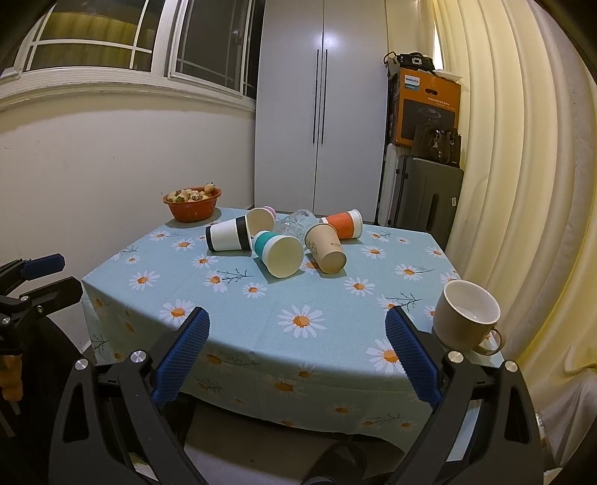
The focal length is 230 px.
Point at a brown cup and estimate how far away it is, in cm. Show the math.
Pixel: (322, 241)
Edges: (313, 226), (340, 269)
Apparent size = √((340 − 313)² + (269 − 226)²) = 51 px
Physical size ≈ 10.1 cm
Distance = focal length × physical size / apparent size = 230 × 10.1 / 51 = 45.5 cm
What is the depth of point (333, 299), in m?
0.353
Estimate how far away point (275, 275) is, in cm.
39.3
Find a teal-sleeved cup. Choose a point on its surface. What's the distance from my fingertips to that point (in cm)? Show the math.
Where the fingertips would meet: at (297, 311), depth ≈ 12.9 cm
Teal-sleeved cup: at (280, 253), depth ≈ 38.5 cm
Forward = object depth − fingertip depth = 38.5 − 12.9 = 25.6 cm
Right of the fingertips ≈ -2.6 cm
Down from the fingertips ≈ -2.7 cm
Distance = √(forward² + right² + down²) = √(25.6² + (-2.6)² + (-2.7)²) = 25.9 cm
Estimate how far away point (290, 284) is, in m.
0.387
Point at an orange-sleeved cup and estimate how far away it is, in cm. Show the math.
Pixel: (347, 223)
Edges: (340, 213), (347, 238)
Apparent size = √((347 − 340)² + (238 − 213)²) = 26 px
Physical size ≈ 6.1 cm
Distance = focal length × physical size / apparent size = 230 × 6.1 / 26 = 54.0 cm
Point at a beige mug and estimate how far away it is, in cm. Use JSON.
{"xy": [455, 329], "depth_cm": 22.8}
